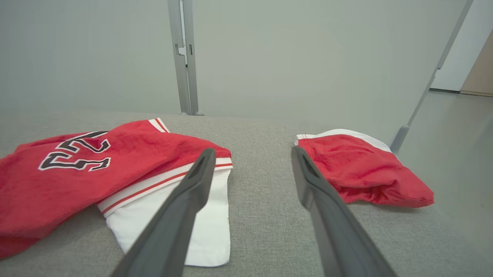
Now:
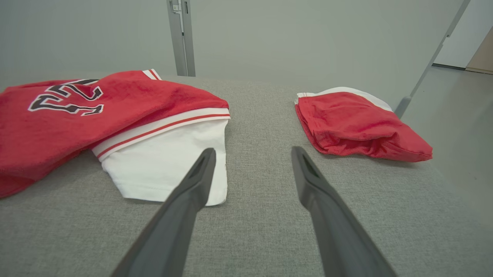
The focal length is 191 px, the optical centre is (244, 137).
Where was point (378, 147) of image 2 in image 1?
[379, 193]
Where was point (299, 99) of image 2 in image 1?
[298, 141]
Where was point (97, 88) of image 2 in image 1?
[105, 141]
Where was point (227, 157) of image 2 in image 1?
[229, 208]
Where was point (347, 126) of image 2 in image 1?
[347, 174]
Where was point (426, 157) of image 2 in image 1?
[428, 203]
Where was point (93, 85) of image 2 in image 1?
[101, 138]
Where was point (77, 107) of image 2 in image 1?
[85, 162]
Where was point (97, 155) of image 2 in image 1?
[102, 211]
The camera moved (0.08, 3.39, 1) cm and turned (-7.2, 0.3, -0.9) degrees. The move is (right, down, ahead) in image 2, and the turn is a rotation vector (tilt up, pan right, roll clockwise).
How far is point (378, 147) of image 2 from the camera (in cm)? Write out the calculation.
In image 1: (379, 193)
Lens distortion: small
With the camera's turn undone = (379, 193) rotated by (7.2, -0.3, 0.9) degrees = (373, 170)
Shift in y = 170 - 147 = 23 px
Pixels from centre = 170 - 137 = 33 px
Depth = (focal length × move down - pixels from centre × move ahead) / shift = (191 × 3.39 - 33 × 1) / 23 = (647.49 - 33) / 23 = 614.49 / 23 = 26.7 cm
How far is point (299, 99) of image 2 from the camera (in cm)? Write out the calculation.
In image 1: (298, 141)
Lens distortion: small
With the camera's turn undone = (298, 141) rotated by (7.2, -0.3, 0.9) degrees = (297, 118)
Shift in y = 118 - 99 = 19 px
Pixels from centre = 118 - 137 = -19 px
Depth = (focal length × move down - pixels from centre × move ahead) / shift = (191 × 3.39 - (-19) × 1) / 19 = (647.49 - (-19)) / 19 = 666.49 / 19 = 35.1 cm
